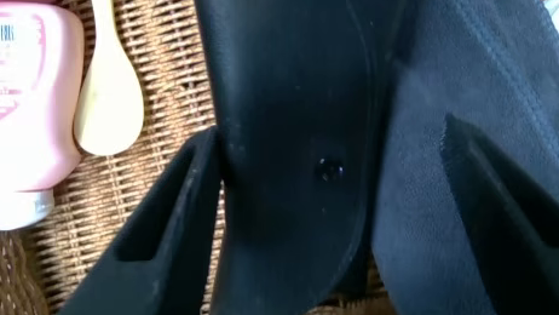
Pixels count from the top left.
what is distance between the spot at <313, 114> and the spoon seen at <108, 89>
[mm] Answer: 146
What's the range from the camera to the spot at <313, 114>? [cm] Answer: 11
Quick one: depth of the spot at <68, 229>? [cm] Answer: 23
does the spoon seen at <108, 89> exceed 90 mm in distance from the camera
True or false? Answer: True.
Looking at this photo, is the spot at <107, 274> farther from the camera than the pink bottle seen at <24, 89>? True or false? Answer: False.
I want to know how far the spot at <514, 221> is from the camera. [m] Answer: 0.08
